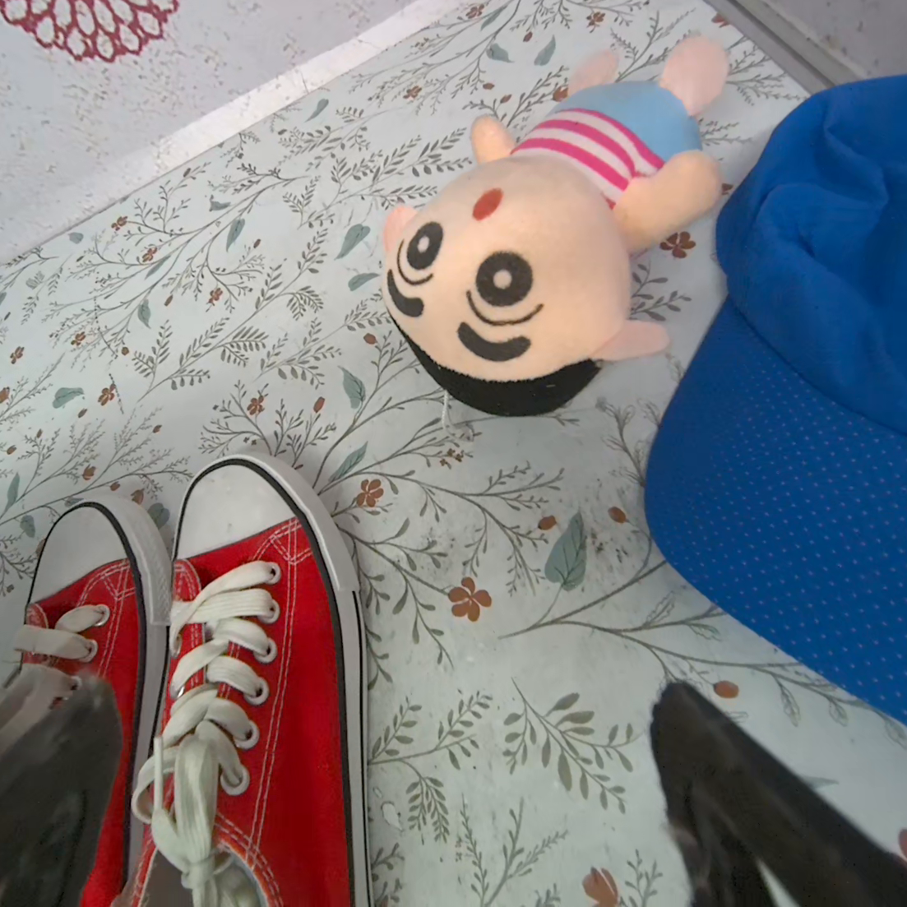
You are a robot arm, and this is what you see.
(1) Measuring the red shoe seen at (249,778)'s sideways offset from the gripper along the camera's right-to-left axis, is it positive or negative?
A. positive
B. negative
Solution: A
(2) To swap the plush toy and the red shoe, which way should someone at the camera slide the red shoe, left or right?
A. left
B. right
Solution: B
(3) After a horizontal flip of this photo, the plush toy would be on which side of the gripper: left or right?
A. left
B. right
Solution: A
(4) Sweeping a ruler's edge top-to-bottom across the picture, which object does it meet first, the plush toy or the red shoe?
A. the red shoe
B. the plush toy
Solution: B
